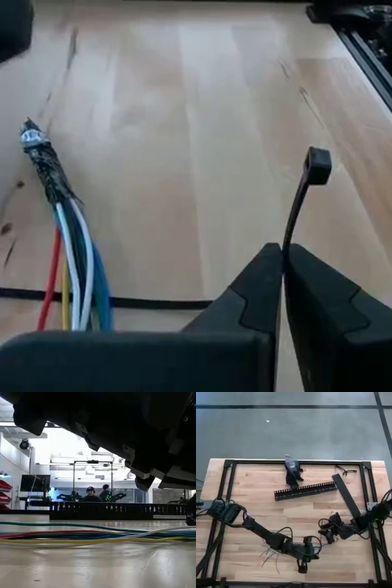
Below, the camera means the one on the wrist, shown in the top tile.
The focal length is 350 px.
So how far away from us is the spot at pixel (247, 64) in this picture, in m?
0.275 m
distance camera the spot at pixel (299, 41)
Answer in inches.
11.9 in
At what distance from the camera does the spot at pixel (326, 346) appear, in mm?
62 mm
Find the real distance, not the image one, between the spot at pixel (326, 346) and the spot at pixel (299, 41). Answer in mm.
299 mm
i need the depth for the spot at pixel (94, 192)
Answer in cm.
19.1 cm
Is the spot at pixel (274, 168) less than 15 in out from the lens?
yes
